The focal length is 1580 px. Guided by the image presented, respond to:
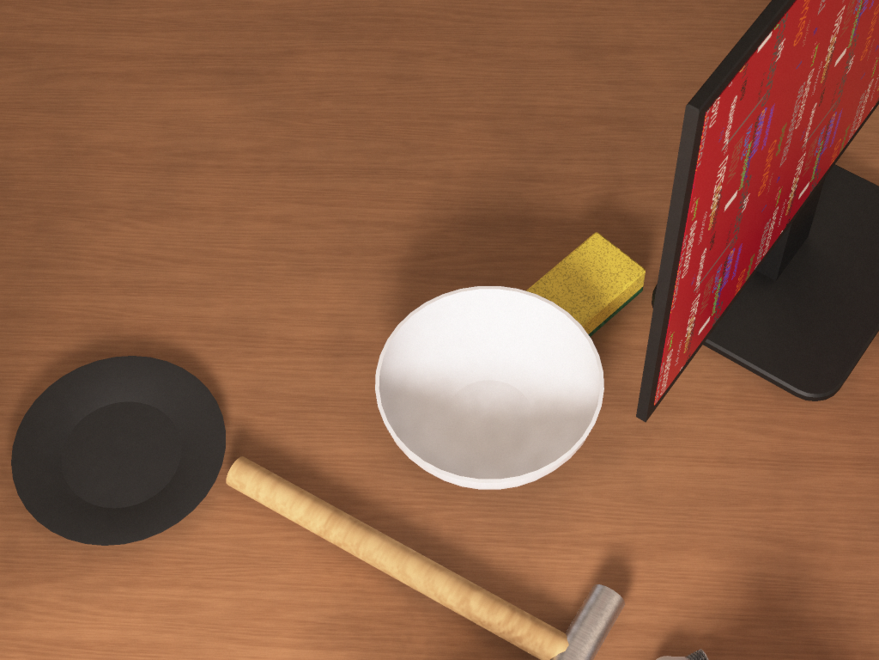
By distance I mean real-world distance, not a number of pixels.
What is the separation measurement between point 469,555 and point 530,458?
91 millimetres

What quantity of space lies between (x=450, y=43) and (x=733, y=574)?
57.2 cm

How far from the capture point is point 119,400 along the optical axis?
1263 millimetres

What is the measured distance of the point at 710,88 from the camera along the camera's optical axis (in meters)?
0.825

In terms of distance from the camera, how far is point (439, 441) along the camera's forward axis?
4.049 ft

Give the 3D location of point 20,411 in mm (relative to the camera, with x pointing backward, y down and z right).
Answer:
(-1265, 65, -335)

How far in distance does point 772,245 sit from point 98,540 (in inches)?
21.57

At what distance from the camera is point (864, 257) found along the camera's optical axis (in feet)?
4.306

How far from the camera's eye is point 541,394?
4.115ft

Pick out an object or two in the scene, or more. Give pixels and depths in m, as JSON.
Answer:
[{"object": "monitor", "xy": [755, 193], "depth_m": 1.025}, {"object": "bowl", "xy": [489, 387], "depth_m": 1.261}]

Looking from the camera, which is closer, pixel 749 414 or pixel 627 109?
pixel 749 414

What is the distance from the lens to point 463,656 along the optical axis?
3.758 ft

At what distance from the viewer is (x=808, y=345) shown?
126.8 centimetres

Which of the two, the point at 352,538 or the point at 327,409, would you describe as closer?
the point at 352,538

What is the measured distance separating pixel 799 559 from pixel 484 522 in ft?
0.777

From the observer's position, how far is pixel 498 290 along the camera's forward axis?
1243 millimetres

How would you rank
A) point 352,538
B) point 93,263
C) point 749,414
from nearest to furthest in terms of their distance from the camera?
point 352,538 → point 749,414 → point 93,263

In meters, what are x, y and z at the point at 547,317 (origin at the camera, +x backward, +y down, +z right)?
(-1.245, -0.010, 0.085)
